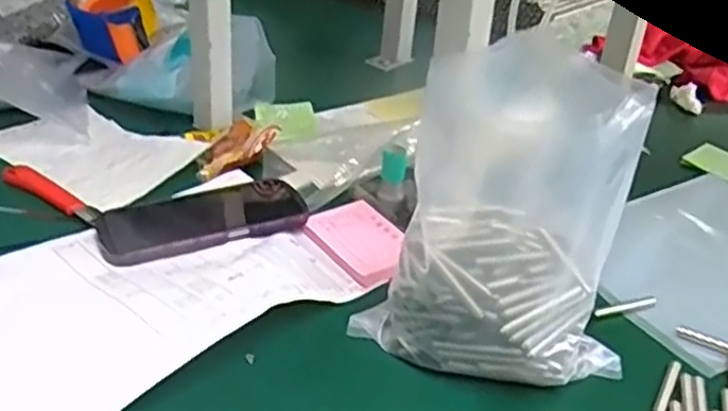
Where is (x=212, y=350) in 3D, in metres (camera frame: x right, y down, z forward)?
(-0.099, 0.095, 0.496)

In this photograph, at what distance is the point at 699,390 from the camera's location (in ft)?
1.70

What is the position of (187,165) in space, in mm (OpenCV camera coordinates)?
(-168, -38, 719)

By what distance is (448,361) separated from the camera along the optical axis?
0.51 metres

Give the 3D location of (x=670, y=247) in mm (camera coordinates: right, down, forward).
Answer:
(272, 38, 675)

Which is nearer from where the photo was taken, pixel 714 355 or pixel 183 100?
pixel 714 355

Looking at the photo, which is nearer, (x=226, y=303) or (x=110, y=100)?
(x=226, y=303)

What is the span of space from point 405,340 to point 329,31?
0.86 metres

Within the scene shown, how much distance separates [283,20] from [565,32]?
18.28 inches

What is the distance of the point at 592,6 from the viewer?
1184 mm

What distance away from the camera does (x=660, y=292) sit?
616mm

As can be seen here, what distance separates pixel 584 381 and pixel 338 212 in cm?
25.5

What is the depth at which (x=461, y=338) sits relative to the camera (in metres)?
0.50

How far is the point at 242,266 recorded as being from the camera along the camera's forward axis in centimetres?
58.5

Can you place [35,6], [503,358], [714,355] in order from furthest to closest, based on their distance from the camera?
[35,6]
[714,355]
[503,358]

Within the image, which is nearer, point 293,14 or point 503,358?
point 503,358

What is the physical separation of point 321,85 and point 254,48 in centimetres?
27.1

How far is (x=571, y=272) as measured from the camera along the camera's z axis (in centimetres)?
49.4

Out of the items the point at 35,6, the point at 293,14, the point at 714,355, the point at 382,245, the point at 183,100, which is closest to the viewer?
the point at 714,355

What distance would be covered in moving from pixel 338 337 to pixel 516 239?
0.14 meters

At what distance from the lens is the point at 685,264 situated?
2.152ft

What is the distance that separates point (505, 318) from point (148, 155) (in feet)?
1.46

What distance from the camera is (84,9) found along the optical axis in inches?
38.37
